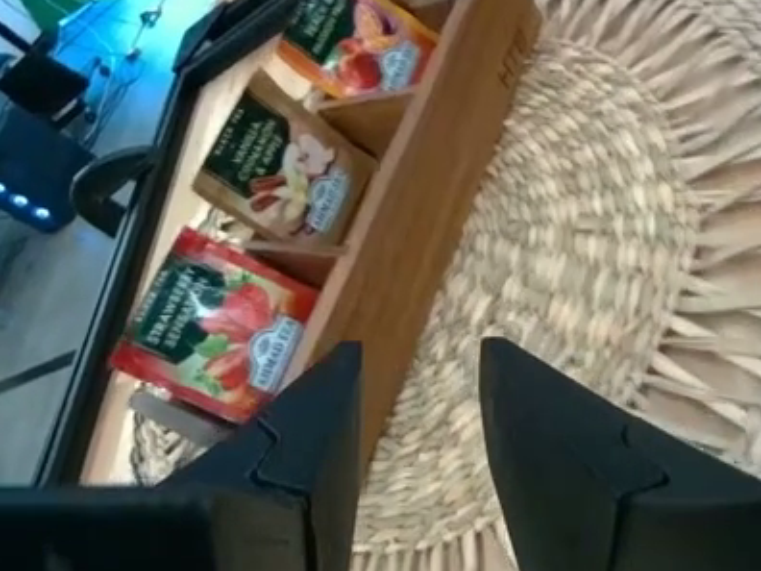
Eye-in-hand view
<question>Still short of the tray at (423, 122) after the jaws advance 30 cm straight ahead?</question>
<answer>no</answer>
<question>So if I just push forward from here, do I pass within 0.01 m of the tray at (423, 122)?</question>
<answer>no</answer>
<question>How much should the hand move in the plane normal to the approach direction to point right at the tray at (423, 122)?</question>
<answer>right 1.1 cm, up 2.3 cm</answer>
